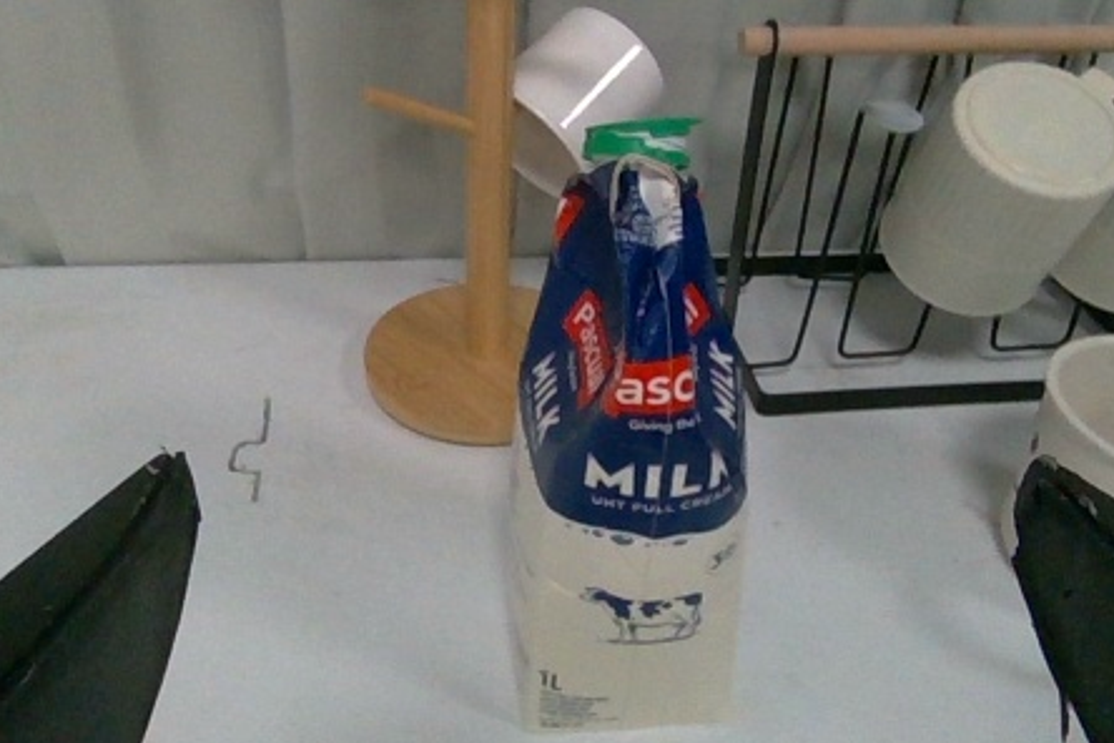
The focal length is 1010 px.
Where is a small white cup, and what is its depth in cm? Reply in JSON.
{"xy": [1002, 187], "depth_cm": 40.7}
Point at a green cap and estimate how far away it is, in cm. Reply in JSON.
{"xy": [651, 136], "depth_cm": 27.8}
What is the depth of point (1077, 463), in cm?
36.6
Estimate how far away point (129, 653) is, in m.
0.085
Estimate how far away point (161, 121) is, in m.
0.535
